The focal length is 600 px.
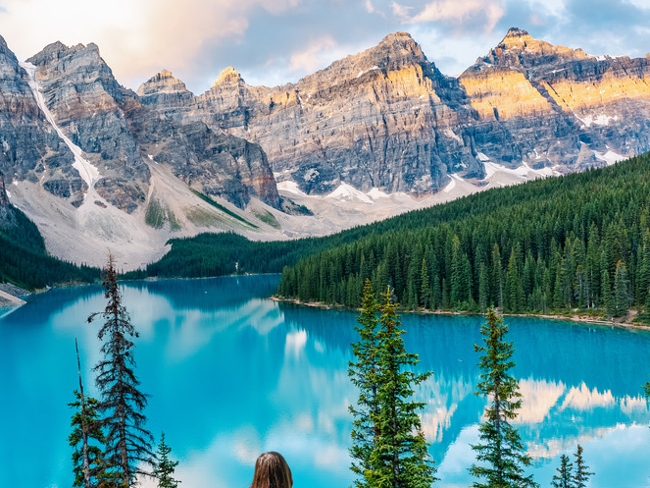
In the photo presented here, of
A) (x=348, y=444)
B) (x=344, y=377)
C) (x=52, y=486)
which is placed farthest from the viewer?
(x=344, y=377)

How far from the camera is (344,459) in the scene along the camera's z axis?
3321cm

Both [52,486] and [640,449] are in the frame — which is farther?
[640,449]

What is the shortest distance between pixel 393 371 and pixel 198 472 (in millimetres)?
19283

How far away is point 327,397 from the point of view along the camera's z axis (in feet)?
152

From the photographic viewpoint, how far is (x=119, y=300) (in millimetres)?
14587

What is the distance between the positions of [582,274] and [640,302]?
7.36 meters

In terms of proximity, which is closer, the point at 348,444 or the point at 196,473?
the point at 196,473

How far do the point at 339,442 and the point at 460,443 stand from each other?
663 cm

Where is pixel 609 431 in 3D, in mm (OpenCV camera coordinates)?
(15997, 11454, 39524)

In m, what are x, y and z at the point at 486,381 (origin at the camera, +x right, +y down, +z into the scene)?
(4.77, 4.49, 20.34)

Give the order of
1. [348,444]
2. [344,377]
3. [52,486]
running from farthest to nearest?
1. [344,377]
2. [348,444]
3. [52,486]

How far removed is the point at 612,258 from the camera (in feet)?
279

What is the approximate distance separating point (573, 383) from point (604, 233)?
137 feet

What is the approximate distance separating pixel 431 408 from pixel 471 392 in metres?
5.78

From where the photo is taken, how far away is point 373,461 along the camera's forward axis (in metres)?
13.0

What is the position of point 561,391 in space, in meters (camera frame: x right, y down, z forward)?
(16.45, 11.27, 48.73)

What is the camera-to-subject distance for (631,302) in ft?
271

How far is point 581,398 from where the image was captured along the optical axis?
4692cm

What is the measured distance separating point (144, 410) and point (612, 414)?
1194 inches

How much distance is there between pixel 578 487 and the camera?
69.4ft

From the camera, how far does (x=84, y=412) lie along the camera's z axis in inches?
546
